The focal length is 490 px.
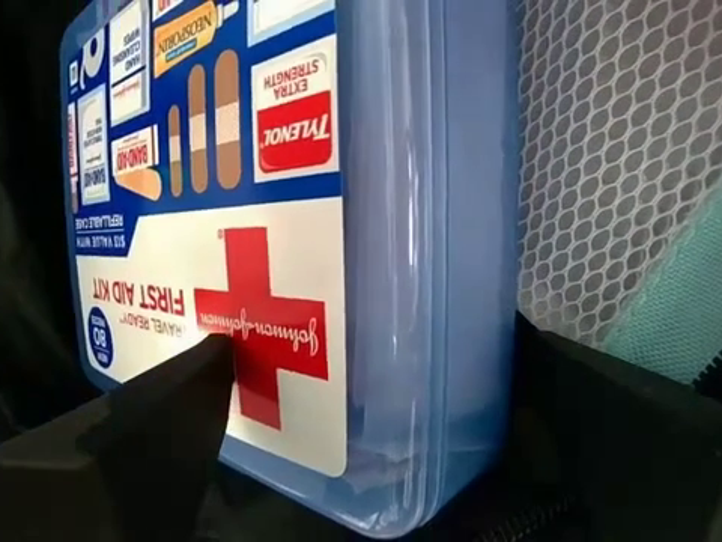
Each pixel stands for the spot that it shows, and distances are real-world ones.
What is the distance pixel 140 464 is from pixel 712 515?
7.4 cm

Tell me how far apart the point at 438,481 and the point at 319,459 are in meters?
0.022

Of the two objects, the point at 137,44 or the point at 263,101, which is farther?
the point at 137,44

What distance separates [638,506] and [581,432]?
1.5 cm

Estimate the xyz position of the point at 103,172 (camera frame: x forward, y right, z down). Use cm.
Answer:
(15.0, -8.2, -3.1)

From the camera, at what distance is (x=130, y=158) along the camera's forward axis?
13.6 cm

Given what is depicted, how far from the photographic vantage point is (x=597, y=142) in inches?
3.96

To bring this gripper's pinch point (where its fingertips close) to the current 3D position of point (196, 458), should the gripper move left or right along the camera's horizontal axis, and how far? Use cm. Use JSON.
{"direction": "left", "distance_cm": 3.4}

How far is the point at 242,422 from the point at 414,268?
0.053 m

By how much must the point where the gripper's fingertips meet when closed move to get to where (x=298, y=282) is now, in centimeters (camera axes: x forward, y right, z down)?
(-1.8, -1.8, -1.7)

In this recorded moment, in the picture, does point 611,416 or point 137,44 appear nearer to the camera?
point 611,416

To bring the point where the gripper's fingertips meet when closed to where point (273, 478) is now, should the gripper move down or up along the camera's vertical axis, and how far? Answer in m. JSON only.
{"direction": "down", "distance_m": 0.024}

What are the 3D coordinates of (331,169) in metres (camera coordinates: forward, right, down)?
(0.085, -0.005, -0.018)

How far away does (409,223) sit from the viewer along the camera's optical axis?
0.082 meters

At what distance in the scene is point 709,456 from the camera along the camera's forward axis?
2.45 inches

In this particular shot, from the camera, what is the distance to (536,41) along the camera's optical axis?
107 mm

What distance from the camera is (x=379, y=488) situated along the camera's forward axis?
0.087 meters

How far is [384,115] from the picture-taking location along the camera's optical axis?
0.081 meters

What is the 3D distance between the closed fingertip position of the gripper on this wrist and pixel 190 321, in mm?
49

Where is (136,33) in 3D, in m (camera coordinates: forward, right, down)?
(0.132, -0.062, -0.066)

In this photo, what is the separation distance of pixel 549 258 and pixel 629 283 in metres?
0.016

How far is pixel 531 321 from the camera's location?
11.0 cm

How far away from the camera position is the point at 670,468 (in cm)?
6.9

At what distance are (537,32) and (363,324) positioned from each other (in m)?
0.075
